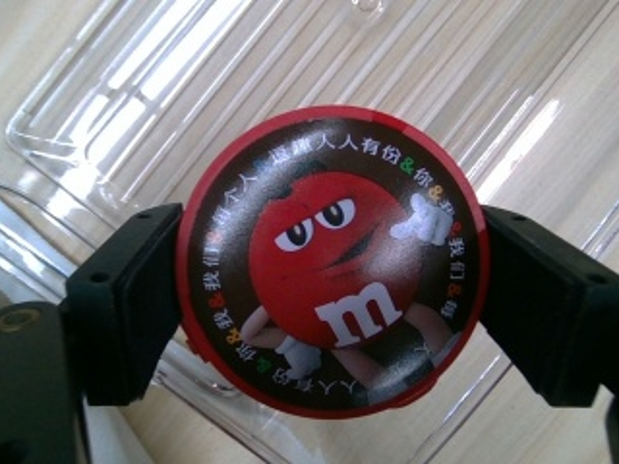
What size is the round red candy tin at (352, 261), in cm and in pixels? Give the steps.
Physical span ~ 6.3 cm
Opposite edges: (176, 261), (488, 261)
Span in pixels = 488 - 176 = 312 px
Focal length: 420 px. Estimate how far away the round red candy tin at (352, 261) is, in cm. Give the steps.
Distance from the camera = focal length * physical span / span in pixels = 420 * 6.3 / 312 = 8.5 cm
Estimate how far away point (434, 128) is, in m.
0.167
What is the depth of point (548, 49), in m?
0.168
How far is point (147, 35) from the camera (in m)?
0.159
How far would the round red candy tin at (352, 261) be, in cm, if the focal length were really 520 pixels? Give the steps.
Distance from the camera = focal length * physical span / span in pixels = 520 * 6.3 / 312 = 10.5 cm
